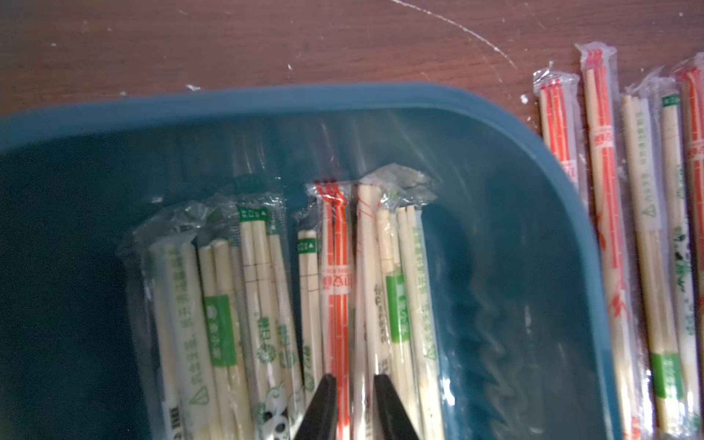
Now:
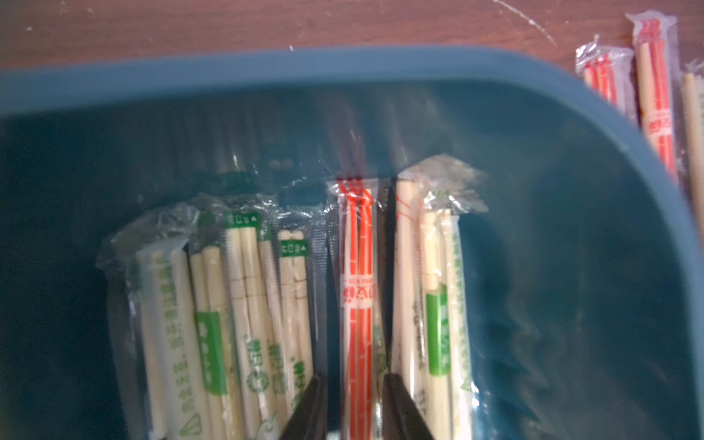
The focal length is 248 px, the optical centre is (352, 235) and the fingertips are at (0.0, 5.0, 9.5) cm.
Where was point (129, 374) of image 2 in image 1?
[145, 351]
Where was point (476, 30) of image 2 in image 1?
[449, 55]
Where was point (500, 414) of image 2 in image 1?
[468, 384]
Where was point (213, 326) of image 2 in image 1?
[221, 308]
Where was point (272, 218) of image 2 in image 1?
[280, 213]
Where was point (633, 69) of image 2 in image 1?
[580, 91]
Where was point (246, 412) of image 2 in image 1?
[256, 379]
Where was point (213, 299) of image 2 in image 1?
[222, 285]
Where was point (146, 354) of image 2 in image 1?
[159, 333]
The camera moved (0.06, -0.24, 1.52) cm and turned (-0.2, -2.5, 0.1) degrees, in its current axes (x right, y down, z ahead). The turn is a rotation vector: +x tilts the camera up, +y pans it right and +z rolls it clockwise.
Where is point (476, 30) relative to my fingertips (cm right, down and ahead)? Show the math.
In image 1: (449, 55)
Lens distortion: small
With the camera's turn undone = (449, 55) rotated by (0.2, 2.5, -0.1) degrees = (462, 50)
Shift in y = 50 - 30 = 20 px
Pixels from centre = 50 - 235 = -185 px
Depth = (focal length * move down - pixels from centre * move ahead) / shift = (248 * (-0.24) - (-185) * 1.52) / 20 = (-59.52 - (-281.2)) / 20 = 221.68 / 20 = 11.1 cm
Right of the camera ~ 5.6 cm
Down from the camera ~ -8.6 cm
Offset = (right, down, depth) - fingertips = (5.6, -8.6, 11.1) - (0.0, 5.0, 9.5) = (5.6, -13.6, 1.6) cm
Would closing now pinch that exact spot? no
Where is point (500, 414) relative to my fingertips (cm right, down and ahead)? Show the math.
In image 1: (468, 384)
Lens distortion: small
With the camera's turn undone = (468, 384) rotated by (0.2, 2.5, -0.1) degrees = (481, 386)
Shift in y = 386 - 414 = -28 px
Pixels from centre = 386 - 235 = 151 px
Depth = (focal length * move down - pixels from centre * move ahead) / shift = (248 * (-0.24) - 151 * 1.52) / (-28) = (-59.52 - 229.52) / (-28) = -289.04 / (-28) = 10.3 cm
Right of the camera ~ 6.2 cm
Down from the camera ~ 6.9 cm
Offset = (right, down, depth) - fingertips = (6.2, 6.9, 10.3) - (0.0, 5.0, 9.5) = (6.2, 1.9, 0.8) cm
Would closing now pinch that exact spot? no
